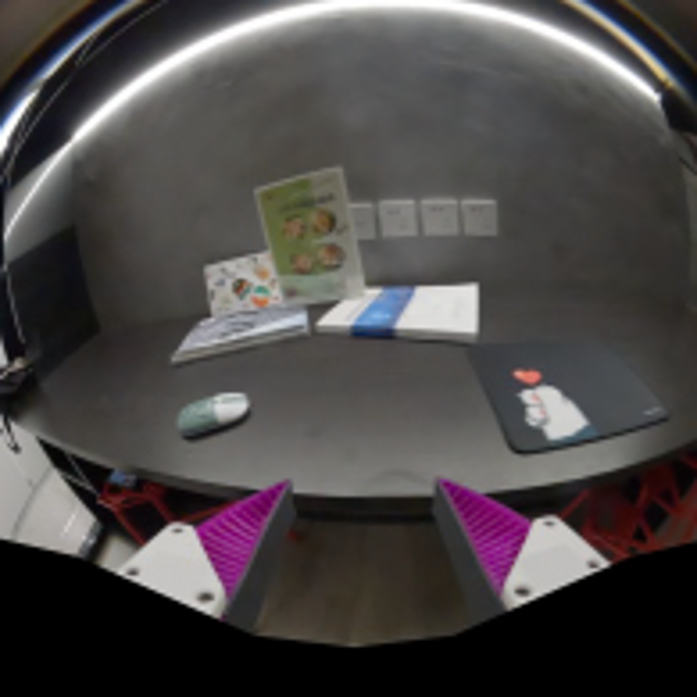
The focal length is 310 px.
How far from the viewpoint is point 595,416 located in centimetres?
29.2

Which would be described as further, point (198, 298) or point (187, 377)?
point (198, 298)

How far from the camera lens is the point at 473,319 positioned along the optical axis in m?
0.53

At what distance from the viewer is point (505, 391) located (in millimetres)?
372

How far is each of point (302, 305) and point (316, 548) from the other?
3.456 feet

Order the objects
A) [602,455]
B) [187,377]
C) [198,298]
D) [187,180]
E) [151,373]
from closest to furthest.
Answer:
1. [602,455]
2. [187,377]
3. [151,373]
4. [187,180]
5. [198,298]

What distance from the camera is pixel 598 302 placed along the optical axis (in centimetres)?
63.0

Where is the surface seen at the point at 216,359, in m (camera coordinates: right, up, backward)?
(-0.262, -0.019, -0.582)

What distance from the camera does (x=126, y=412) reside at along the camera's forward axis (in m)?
0.44

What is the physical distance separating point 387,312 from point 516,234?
419mm

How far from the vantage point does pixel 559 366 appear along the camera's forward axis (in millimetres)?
403

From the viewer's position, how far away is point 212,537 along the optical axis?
0.09 meters

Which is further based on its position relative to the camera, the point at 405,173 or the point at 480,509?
the point at 405,173

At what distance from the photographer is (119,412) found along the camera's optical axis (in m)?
0.44

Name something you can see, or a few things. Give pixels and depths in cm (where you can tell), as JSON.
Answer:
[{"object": "dark monitor", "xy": [48, 302]}, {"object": "dark table", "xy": [348, 412], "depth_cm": 38.3}, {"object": "open booklet", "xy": [241, 330], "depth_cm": 66.6}, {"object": "pale grey mouse", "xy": [216, 412], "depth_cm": 38.0}, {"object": "black mouse mat", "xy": [555, 409], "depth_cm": 32.2}]

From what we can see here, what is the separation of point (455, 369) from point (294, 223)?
1.591 feet

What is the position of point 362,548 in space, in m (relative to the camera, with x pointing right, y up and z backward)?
(0.058, -0.848, -1.134)

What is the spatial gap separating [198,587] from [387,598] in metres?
1.22
